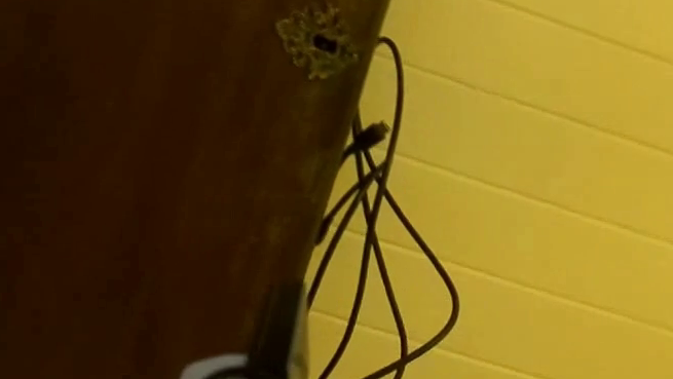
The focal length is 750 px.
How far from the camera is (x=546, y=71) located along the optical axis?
688mm

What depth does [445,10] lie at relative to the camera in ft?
2.22

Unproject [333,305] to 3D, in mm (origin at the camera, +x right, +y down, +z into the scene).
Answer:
(-2, 106, 687)

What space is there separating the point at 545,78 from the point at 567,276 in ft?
0.62

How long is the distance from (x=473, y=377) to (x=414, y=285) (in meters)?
0.11

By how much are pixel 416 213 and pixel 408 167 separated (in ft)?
0.14

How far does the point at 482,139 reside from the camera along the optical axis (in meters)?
0.69

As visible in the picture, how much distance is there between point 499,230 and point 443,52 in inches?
6.80

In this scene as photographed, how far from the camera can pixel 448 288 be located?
69.7 centimetres

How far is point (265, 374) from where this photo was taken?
0.388 feet

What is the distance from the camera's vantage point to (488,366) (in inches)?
27.91

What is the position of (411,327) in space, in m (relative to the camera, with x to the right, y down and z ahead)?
(0.070, 0.129, 0.699)

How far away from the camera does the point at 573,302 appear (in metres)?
0.71

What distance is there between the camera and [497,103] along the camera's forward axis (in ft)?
2.26

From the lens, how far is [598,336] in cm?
71.3

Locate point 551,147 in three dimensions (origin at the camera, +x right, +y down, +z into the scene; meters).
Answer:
(0.200, -0.039, 0.695)

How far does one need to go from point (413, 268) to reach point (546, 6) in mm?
269

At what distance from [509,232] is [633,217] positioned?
122mm
